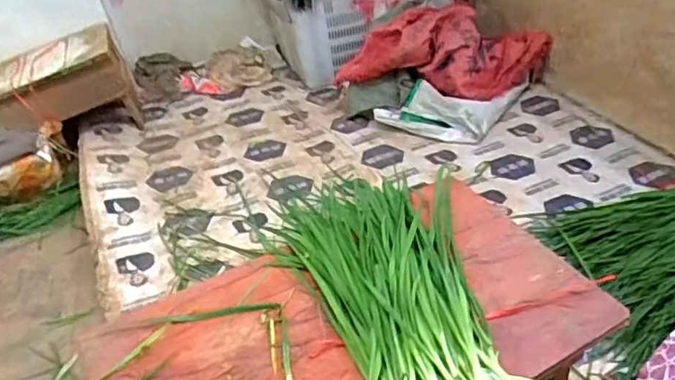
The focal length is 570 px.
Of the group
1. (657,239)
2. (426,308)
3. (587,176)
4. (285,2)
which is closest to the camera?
(426,308)

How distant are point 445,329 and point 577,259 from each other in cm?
71.4

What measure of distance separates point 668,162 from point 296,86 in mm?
1528

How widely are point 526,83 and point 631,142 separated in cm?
44.3

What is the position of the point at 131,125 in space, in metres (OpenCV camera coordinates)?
(-0.770, -0.241, 2.301)

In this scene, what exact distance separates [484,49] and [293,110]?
77.0cm

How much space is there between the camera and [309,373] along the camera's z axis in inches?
26.51

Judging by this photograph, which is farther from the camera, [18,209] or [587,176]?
[18,209]

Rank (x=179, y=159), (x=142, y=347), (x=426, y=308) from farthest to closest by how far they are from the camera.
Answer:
(x=179, y=159) → (x=142, y=347) → (x=426, y=308)

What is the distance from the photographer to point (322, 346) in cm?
69.5

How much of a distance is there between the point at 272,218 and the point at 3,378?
720 mm

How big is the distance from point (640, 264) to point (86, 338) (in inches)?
39.63

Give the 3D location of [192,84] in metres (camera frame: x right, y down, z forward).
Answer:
(-0.613, -0.449, 2.591)

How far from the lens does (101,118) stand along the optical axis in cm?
228.6

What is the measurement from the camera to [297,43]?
96.42 inches

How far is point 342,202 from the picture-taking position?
37.43 inches

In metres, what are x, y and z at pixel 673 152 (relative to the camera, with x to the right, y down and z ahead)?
(0.995, -0.114, 1.607)

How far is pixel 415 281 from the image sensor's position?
708 mm

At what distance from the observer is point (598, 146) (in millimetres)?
1705

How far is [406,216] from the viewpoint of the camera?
33.94 inches

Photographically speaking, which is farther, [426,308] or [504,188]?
[504,188]

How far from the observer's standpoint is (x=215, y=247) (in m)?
1.54

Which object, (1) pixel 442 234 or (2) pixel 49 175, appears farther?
(2) pixel 49 175
